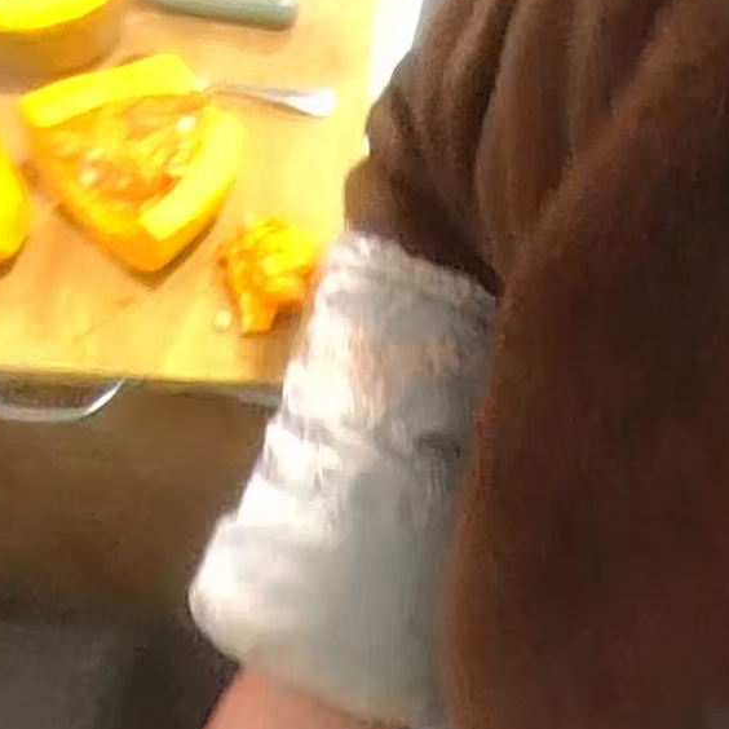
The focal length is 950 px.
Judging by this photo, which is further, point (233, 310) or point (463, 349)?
point (233, 310)

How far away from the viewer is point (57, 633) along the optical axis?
128.5 centimetres

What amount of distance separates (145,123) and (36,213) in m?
0.09

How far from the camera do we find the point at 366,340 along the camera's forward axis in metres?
0.33

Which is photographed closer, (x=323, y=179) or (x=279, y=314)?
(x=279, y=314)

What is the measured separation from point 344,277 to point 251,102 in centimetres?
29.6

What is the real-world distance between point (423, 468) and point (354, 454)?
0.074 feet

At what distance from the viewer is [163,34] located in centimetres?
63.4

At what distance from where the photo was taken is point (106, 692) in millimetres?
1281

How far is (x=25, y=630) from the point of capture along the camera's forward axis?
127.5cm

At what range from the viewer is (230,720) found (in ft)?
1.08

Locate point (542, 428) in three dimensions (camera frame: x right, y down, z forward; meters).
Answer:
(0.036, 0.013, 0.197)

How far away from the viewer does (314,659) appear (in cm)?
30.3

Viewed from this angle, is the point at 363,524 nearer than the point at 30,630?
Yes

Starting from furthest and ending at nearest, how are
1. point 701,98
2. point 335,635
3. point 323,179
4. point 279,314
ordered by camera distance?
point 323,179 → point 279,314 → point 335,635 → point 701,98

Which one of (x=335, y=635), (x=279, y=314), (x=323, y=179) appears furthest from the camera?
(x=323, y=179)

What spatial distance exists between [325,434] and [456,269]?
0.232 ft

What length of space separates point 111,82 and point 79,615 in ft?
2.94

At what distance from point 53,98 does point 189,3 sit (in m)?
0.17

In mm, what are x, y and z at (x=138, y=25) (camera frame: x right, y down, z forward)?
(-157, -235, 634)

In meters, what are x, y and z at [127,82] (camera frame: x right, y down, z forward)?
(-0.140, -0.166, 0.543)

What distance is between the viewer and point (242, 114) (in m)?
0.58

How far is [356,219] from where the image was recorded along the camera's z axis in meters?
0.34
